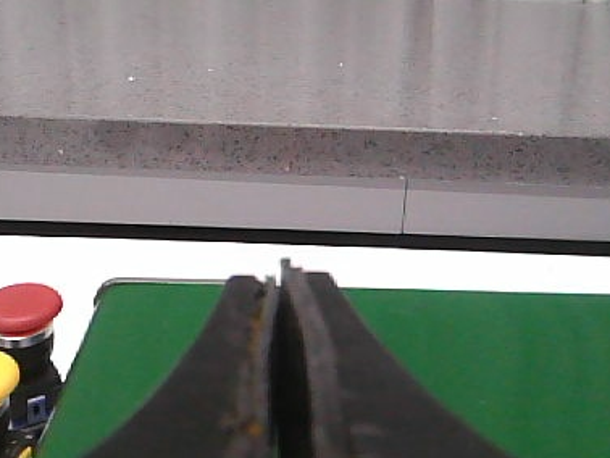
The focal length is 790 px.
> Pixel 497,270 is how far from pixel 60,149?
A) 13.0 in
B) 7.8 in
A
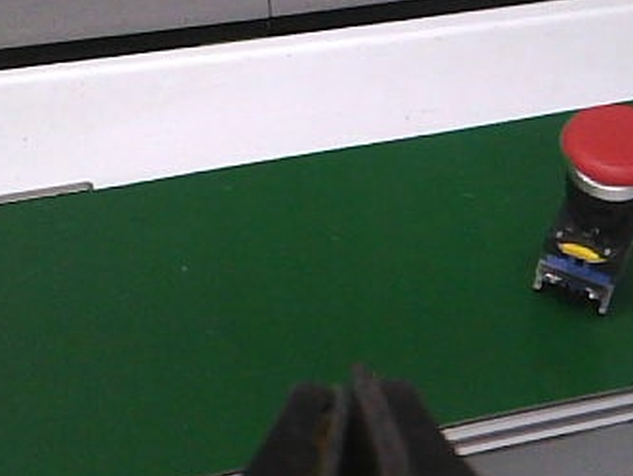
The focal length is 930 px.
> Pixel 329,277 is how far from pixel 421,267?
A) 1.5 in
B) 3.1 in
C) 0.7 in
A
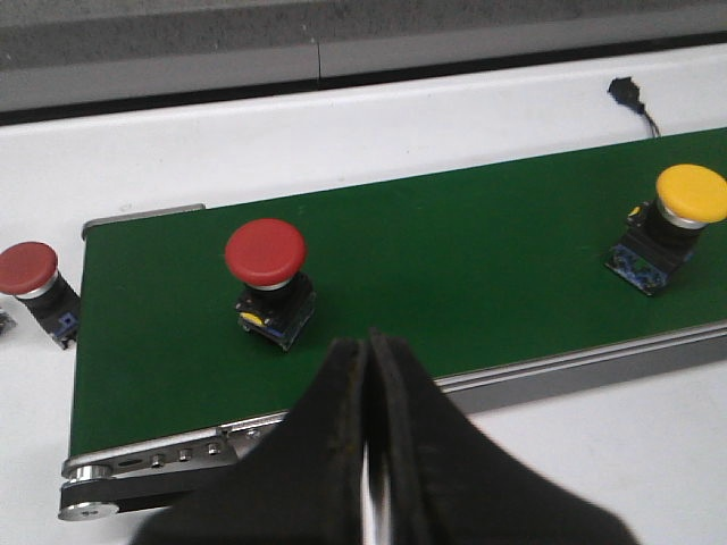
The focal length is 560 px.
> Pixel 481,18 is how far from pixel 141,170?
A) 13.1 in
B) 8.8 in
A
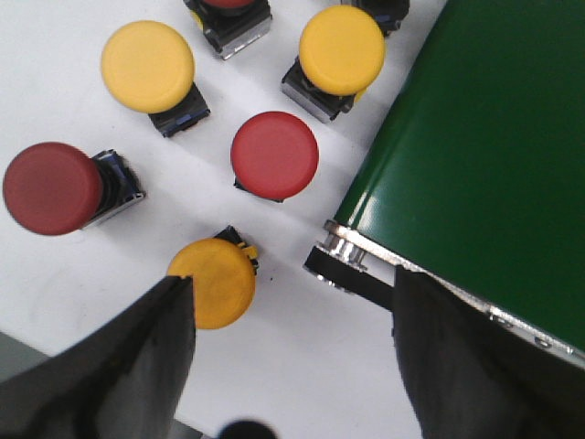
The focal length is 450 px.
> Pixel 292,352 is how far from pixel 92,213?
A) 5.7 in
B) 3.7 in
A
